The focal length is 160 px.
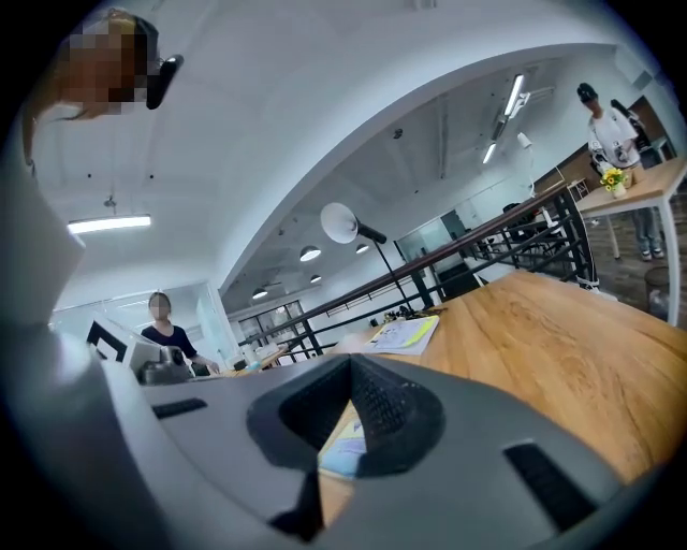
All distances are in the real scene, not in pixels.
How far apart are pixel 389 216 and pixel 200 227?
5.782 meters

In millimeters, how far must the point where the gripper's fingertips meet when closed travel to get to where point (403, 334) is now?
517

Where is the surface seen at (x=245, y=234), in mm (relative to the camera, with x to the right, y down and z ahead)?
(-1448, -548, 2032)

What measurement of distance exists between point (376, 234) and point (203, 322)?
4.058m

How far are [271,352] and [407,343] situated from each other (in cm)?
176.9

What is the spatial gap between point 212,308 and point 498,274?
18.775ft

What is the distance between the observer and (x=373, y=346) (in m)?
0.585

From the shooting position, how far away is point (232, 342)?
250.5 centimetres

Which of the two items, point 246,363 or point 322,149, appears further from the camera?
point 246,363

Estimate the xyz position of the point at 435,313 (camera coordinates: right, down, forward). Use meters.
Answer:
(0.382, 0.173, 0.647)

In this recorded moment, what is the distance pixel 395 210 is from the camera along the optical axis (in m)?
5.741

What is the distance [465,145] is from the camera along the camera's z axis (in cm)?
330.0

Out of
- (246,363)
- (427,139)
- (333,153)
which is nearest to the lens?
(333,153)

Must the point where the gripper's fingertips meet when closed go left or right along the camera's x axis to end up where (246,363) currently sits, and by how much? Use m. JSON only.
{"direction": "left", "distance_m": 1.057}

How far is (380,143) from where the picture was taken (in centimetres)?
295.2

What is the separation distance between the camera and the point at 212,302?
2.554 meters

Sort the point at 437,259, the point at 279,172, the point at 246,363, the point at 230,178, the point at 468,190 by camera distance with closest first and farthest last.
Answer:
the point at 437,259
the point at 246,363
the point at 279,172
the point at 230,178
the point at 468,190

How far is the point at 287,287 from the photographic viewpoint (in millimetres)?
5714

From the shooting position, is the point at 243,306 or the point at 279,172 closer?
the point at 279,172

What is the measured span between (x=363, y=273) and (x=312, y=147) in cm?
506.3

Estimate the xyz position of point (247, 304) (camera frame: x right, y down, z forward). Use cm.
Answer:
(-329.5, 102.1, 477.1)

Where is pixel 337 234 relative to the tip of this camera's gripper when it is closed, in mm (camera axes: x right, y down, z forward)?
(-32, -201, 499)

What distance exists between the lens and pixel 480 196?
14.101ft

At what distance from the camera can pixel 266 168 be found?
170.5cm

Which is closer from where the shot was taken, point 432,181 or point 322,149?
point 322,149

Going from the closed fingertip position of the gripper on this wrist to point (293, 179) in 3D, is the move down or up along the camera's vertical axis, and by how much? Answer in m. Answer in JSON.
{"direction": "up", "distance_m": 0.994}

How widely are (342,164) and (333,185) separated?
591mm
